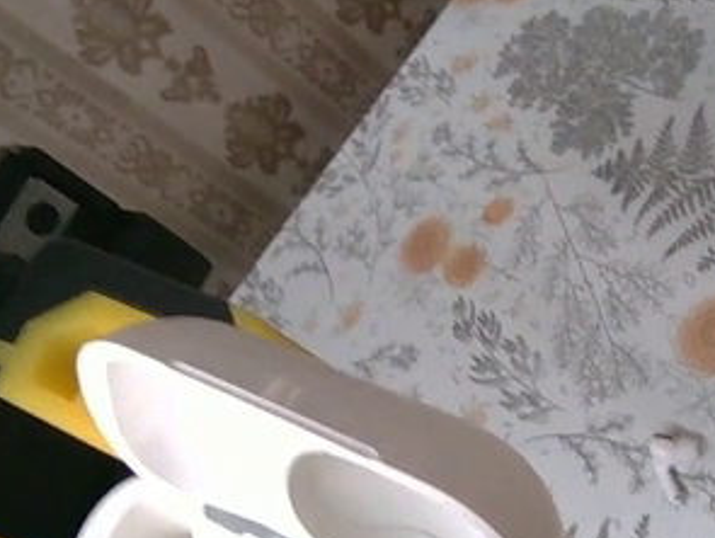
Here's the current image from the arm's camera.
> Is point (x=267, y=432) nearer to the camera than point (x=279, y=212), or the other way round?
Of point (x=279, y=212) and point (x=267, y=432), the camera is closer to point (x=267, y=432).
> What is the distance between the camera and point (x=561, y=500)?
In camera coordinates, point (x=561, y=500) has a depth of 0.453 m.
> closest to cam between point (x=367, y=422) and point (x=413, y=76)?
Of point (x=367, y=422) and point (x=413, y=76), the shallower in depth is point (x=367, y=422).
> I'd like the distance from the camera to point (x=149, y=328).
The camera sees point (x=149, y=328) at a depth of 0.105 m.
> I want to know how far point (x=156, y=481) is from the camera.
From the look of it, point (x=156, y=481) is 0.112 m from the camera.
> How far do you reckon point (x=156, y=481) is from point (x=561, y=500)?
Taking depth into account, point (x=156, y=481) and point (x=561, y=500) are 0.373 m apart.
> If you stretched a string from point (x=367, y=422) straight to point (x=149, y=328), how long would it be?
Straight-line distance, point (x=367, y=422) to point (x=149, y=328): 0.030 m.
